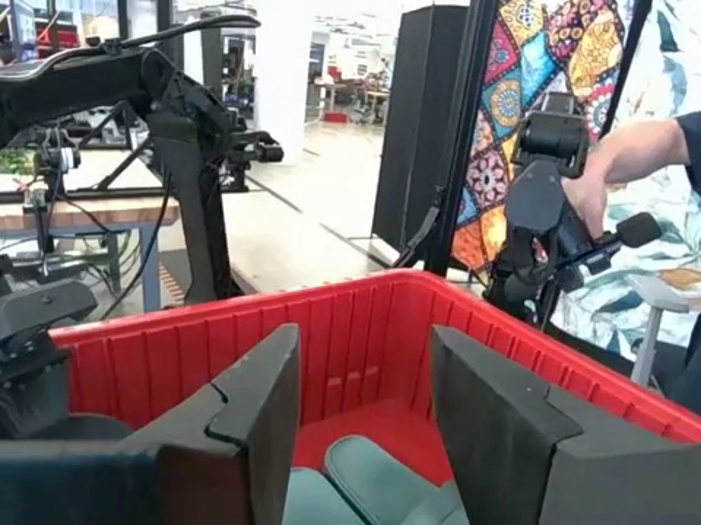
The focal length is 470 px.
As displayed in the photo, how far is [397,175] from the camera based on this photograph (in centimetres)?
355.2

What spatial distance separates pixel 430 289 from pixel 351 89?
257.67 inches

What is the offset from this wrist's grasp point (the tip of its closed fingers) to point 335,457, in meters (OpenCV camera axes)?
(-0.023, 0.209, 0.442)

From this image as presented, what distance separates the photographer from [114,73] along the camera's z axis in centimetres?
38.0

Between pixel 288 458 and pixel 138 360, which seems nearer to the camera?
pixel 288 458

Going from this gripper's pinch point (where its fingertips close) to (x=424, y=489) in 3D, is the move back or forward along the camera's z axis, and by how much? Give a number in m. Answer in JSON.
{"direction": "forward", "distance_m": 0.414}

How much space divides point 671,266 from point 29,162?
102.98 inches

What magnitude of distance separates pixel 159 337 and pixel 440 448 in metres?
0.390

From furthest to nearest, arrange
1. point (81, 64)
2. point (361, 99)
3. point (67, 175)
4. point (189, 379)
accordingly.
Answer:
point (361, 99), point (67, 175), point (189, 379), point (81, 64)

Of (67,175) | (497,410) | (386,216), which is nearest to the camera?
(497,410)

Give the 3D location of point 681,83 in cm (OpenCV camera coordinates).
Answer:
(143.8, -77.9, 211.4)

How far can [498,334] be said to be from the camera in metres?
0.554

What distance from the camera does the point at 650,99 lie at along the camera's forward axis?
224.1 centimetres

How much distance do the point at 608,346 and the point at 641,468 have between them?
2.768m

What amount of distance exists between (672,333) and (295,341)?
2.174 m

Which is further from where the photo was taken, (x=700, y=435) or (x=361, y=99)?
(x=361, y=99)

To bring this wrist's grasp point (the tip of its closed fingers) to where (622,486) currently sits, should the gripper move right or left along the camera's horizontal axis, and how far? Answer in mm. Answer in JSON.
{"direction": "right", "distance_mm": 23}

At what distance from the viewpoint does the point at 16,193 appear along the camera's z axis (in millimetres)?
1393

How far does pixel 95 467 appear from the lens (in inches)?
1.33

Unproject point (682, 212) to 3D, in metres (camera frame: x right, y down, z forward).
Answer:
(1.472, -0.223, 2.152)

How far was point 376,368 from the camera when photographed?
2.226 feet

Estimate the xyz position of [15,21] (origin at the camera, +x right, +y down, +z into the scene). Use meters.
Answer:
(-1.698, -1.225, 2.305)

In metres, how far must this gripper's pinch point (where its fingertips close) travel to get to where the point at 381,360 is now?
0.588

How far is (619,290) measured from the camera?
2380mm

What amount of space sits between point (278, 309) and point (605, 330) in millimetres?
2378

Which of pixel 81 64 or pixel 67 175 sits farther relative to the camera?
pixel 67 175

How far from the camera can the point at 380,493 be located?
20.09 inches
